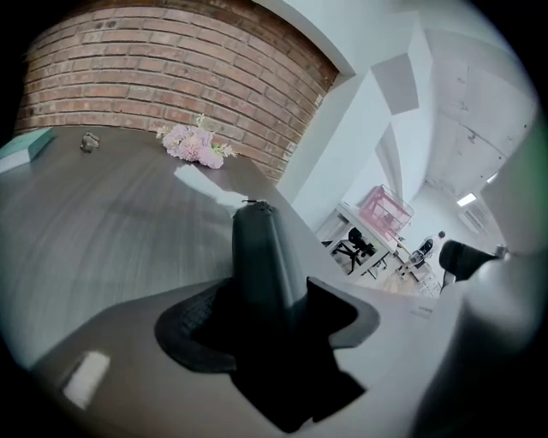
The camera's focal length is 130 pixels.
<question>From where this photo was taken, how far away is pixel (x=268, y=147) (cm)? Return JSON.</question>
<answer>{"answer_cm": 62.5}</answer>
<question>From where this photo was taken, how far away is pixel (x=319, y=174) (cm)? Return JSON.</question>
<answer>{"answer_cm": 63.0}</answer>
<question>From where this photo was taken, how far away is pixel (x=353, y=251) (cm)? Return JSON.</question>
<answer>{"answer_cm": 183.0}</answer>
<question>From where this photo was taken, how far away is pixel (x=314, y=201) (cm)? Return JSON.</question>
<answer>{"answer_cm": 75.9}</answer>
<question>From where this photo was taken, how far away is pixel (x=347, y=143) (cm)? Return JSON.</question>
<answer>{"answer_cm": 56.2}</answer>
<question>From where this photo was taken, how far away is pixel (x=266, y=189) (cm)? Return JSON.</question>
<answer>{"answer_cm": 37.0}</answer>
